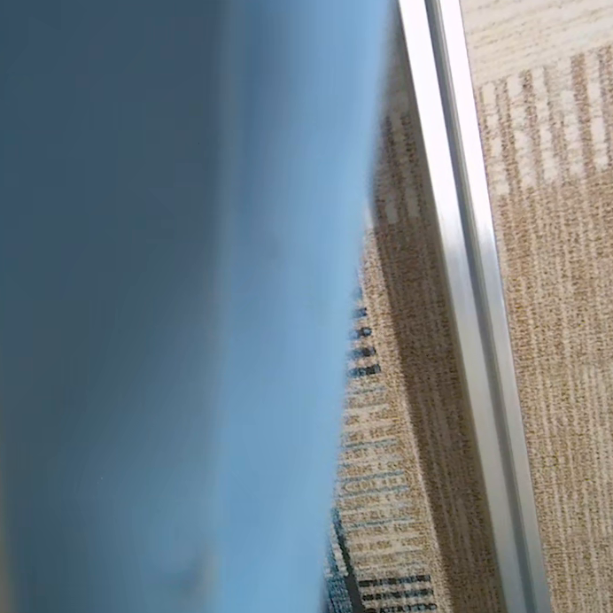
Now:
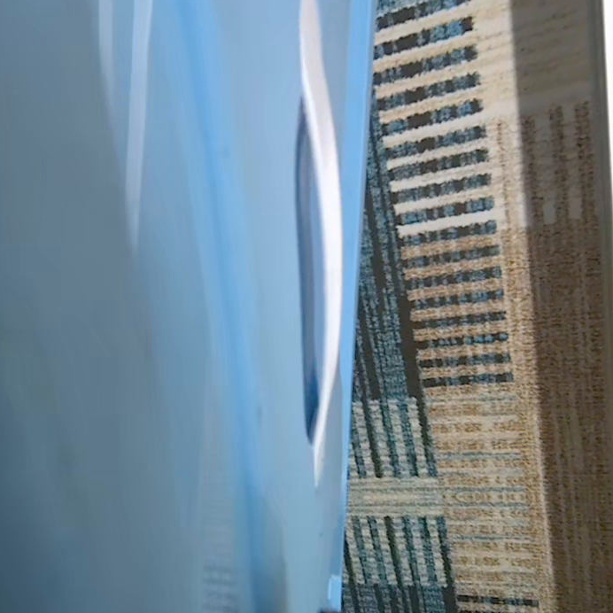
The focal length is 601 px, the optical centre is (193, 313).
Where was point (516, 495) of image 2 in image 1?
[398, 478]
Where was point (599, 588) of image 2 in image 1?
[479, 554]
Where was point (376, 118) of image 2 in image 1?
hidden
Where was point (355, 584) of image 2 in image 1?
hidden
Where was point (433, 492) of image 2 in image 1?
hidden
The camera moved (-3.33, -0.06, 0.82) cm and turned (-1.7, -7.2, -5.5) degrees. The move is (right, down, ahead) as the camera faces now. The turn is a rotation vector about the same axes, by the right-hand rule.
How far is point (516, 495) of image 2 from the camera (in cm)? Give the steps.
Same point in image 1: (398, 478)
Lens distortion: small, but non-square pixels can throw off triangulation
Depth ~ 45.7 cm
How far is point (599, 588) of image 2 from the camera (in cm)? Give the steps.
Same point in image 1: (479, 554)
Lens distortion: small, but non-square pixels can throw off triangulation
Depth ~ 46.1 cm
